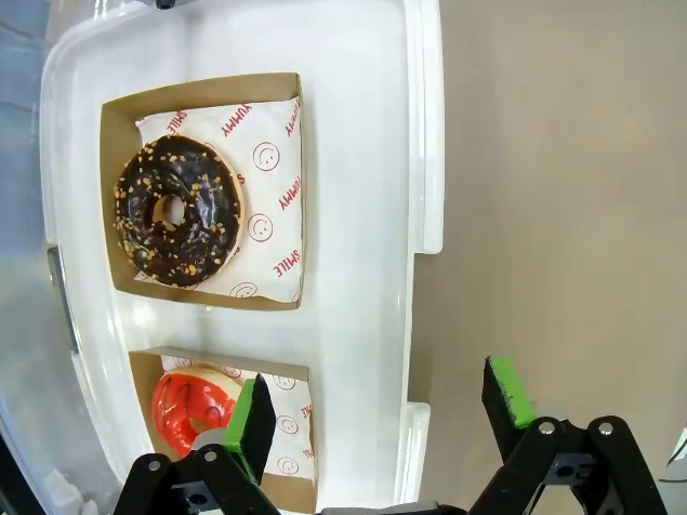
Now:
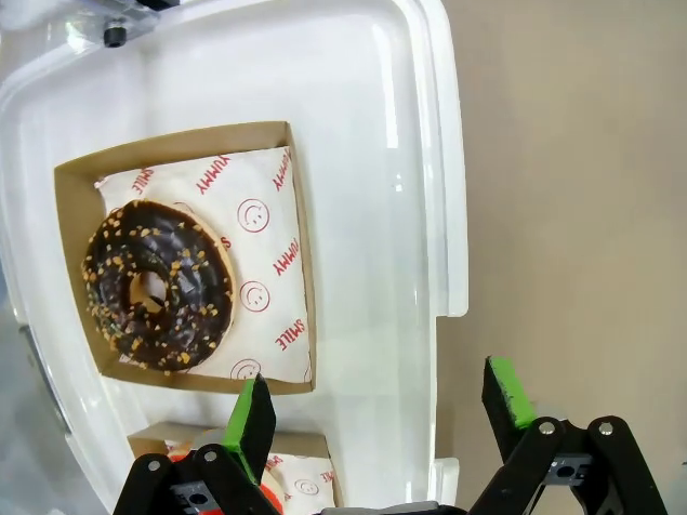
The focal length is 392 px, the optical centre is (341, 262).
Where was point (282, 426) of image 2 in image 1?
[271, 356]
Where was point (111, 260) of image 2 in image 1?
[141, 180]
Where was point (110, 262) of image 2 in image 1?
[140, 182]
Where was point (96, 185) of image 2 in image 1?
[137, 123]
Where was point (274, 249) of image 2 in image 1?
[280, 186]
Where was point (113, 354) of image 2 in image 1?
[129, 271]
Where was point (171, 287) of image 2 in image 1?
[189, 205]
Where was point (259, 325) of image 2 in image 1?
[260, 253]
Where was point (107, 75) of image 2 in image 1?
[156, 34]
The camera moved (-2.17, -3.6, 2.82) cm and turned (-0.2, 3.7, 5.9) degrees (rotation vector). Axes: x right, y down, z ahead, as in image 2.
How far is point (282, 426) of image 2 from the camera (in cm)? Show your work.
In image 1: (271, 356)
Lens distortion: too large to triangulate
Estimated depth ≈ 23.5 cm
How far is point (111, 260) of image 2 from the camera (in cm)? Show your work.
In image 1: (141, 180)
Lens distortion: too large to triangulate
Estimated depth ≈ 18.1 cm
